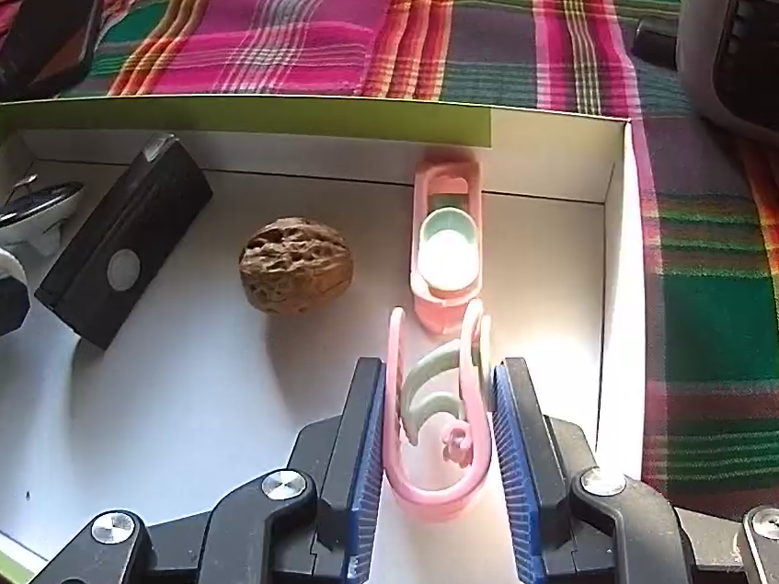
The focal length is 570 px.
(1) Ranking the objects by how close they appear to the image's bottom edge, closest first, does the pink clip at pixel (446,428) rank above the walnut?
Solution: yes
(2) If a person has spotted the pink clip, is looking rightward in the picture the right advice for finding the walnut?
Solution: no
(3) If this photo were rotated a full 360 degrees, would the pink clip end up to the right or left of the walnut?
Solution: right
